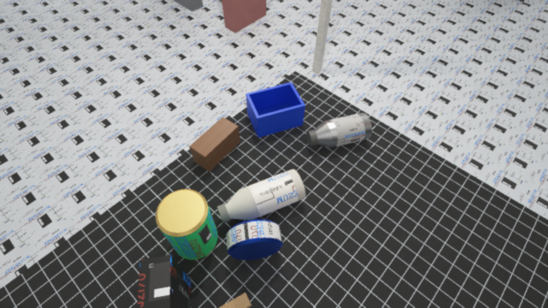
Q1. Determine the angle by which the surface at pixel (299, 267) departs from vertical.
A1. 90 deg

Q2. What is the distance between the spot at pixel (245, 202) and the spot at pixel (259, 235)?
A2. 79 millimeters

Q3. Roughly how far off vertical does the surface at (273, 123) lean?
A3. 0 deg

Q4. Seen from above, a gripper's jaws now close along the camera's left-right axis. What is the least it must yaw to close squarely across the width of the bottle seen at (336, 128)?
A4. 73 deg

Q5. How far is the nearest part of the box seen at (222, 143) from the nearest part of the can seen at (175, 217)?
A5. 98 millimeters

